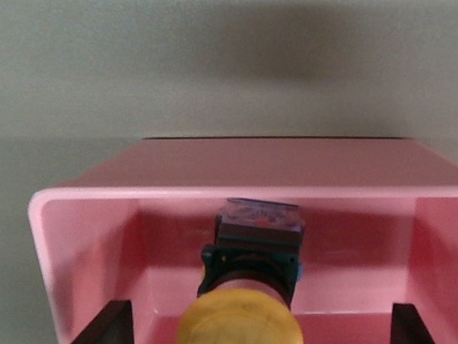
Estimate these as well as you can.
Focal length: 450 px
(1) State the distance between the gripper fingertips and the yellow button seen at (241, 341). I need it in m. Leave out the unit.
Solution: 0.035
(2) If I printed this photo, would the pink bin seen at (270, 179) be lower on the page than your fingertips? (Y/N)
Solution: N.
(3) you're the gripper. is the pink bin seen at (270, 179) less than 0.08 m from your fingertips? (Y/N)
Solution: Y.
